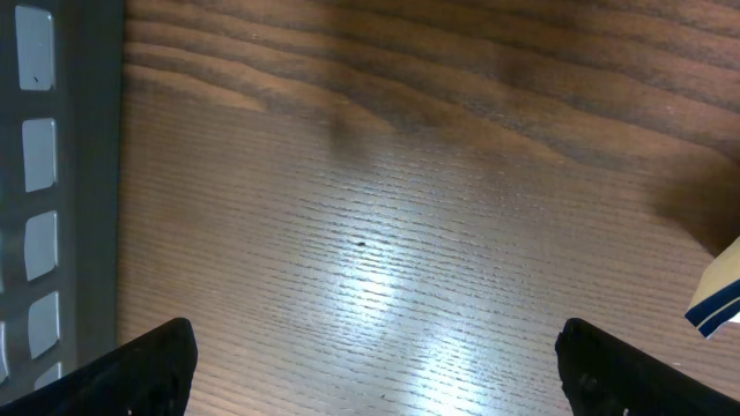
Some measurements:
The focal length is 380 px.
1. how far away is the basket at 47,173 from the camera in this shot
14.0cm.
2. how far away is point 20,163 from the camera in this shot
12.8cm.
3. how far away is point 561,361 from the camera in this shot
9.2cm.
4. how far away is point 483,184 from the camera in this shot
16.8cm.
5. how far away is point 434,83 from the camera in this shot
16.1cm.
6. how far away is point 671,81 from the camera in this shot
14.8cm.
